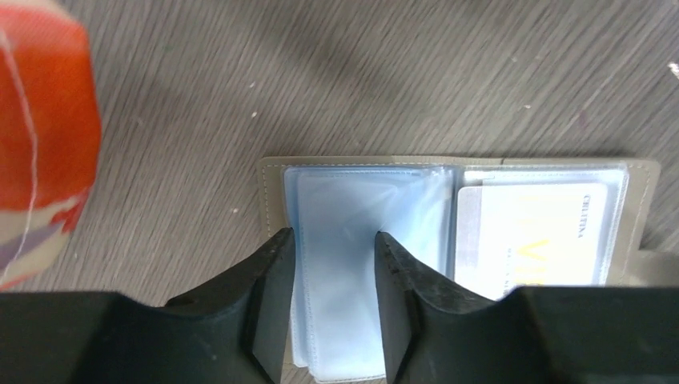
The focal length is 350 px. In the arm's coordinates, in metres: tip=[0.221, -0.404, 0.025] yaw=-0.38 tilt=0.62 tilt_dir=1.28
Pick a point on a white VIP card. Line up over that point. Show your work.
White VIP card: at (529, 226)
Where the gripper would land: (333, 235)
Gap right in the picture ≈ 0.081 m
Gap up in the picture ≈ 0.007 m
Picture right, in the arm's axes = (cos(yaw), sin(yaw)) = (cos(-0.38), sin(-0.38)) = (0.929, -0.371)
Picture up, in the arm's axes = (-sin(yaw), cos(yaw)) = (0.371, 0.929)
Move = gap right * picture right + gap up * picture up = 0.081 * (0.929, -0.371) + 0.007 * (0.371, 0.929) = (0.078, -0.024) m
Goal = tip + move = (0.221, -0.404) + (0.078, -0.024) = (0.299, -0.428) m
Distance to move = sqrt(0.078^2 + (-0.024)^2) = 0.082 m
Already lined up (within 0.02 m)? 0.082 >= 0.02, so no
